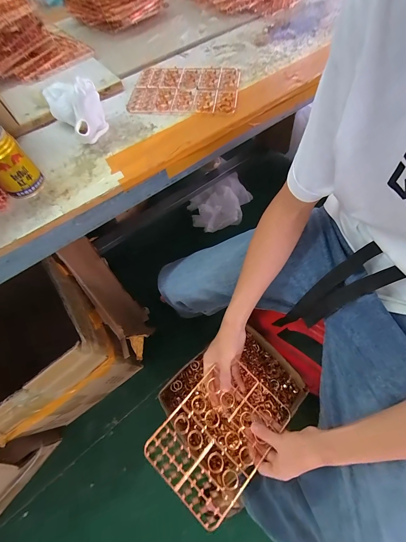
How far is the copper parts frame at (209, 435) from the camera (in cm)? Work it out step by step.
Edges: (267, 387), (174, 493)
Real size ≈ 25.7 cm
Size in pixels = sqrt((267 - 174)^2 + (493 - 387)^2) = 141 px
Focal length ≈ 240 px
Depth = focal length * real size / size in pixels = 240 * 25.7 / 141 = 43.7 cm
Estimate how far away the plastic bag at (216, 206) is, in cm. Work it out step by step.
Edges: (193, 225), (248, 191)
Real size ≈ 32.3 cm
Size in pixels = sqrt((248 - 193)^2 + (225 - 191)^2) = 65 px
Depth = focal length * real size / size in pixels = 240 * 32.3 / 65 = 119.3 cm
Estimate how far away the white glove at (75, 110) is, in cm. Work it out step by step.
Edges: (66, 83), (92, 144)
Real size ≈ 12.8 cm
Size in pixels = sqrt((92 - 66)^2 + (144 - 83)^2) = 66 px
Depth = focal length * real size / size in pixels = 240 * 12.8 / 66 = 46.5 cm
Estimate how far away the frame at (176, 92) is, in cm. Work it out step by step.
Edges: (132, 90), (238, 90)
Real size ≈ 23.5 cm
Size in pixels = 238 - 132 = 106 px
Depth = focal length * real size / size in pixels = 240 * 23.5 / 106 = 53.2 cm
